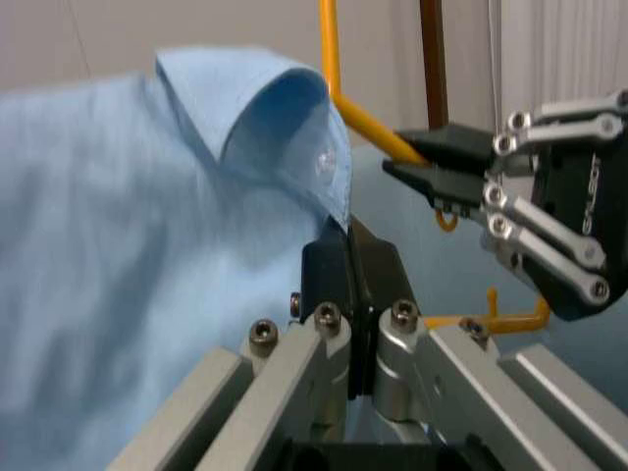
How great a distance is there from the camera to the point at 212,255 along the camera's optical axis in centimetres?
16.3

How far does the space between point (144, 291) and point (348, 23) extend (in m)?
0.759

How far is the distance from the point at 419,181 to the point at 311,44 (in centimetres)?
61.6

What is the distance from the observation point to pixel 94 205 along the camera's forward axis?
0.150m

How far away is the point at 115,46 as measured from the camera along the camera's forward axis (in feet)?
1.852

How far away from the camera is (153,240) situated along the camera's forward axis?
0.518ft

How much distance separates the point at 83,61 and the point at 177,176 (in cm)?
54.6

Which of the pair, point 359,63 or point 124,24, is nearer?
point 124,24

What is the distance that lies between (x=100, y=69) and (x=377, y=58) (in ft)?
2.024

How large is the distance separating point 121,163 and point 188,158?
1.23 inches

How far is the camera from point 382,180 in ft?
2.338

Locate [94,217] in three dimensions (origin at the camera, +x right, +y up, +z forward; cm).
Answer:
(-10.2, 0.7, 14.9)

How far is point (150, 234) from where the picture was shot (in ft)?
0.516

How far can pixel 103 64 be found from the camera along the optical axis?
55.9 centimetres

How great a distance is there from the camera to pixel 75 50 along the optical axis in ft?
1.766

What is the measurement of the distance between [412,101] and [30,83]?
84.3 cm

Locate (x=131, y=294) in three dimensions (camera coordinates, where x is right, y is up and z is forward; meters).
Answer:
(-0.087, -0.021, 0.154)

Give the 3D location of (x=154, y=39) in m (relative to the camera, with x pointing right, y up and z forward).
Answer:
(-0.291, 0.276, 0.589)

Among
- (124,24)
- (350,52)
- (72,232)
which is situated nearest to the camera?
(72,232)

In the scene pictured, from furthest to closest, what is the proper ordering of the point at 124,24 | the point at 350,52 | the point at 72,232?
the point at 350,52 → the point at 124,24 → the point at 72,232

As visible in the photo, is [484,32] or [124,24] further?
[484,32]

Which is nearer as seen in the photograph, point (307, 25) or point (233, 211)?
point (233, 211)

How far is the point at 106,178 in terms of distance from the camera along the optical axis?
0.498 ft
